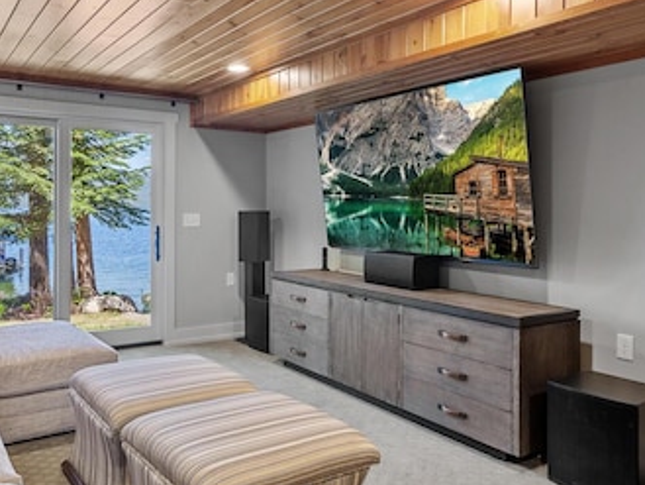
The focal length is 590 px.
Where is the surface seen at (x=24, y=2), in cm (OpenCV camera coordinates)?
(-149, -119, 277)

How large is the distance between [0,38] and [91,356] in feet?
6.57

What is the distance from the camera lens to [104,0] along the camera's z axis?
108 inches

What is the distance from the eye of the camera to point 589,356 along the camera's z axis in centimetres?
339

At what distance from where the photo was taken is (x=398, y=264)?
13.2 ft

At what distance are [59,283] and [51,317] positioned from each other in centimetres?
30

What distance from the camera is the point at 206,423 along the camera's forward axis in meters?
2.11

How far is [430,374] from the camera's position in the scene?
3534mm

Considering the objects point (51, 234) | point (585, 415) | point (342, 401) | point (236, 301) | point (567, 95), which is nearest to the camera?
point (585, 415)

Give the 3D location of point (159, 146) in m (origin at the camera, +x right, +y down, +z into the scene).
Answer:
(-1.53, -0.91, 5.39)

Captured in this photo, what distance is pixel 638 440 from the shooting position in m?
2.67

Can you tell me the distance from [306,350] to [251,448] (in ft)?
8.74

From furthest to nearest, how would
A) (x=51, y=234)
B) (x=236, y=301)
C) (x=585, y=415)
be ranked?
(x=236, y=301)
(x=51, y=234)
(x=585, y=415)

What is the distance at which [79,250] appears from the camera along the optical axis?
505cm

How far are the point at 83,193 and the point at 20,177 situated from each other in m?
0.52

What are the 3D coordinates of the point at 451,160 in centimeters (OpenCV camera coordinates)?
(79, -51, 367)

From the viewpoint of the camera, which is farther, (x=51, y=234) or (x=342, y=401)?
(x=51, y=234)

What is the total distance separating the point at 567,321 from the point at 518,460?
760mm

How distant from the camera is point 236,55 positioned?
12.6 ft

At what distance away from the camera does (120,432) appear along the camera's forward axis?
226cm

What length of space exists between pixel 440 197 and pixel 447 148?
323 millimetres

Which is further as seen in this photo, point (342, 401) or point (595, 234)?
point (342, 401)

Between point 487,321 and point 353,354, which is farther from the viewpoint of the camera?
point 353,354
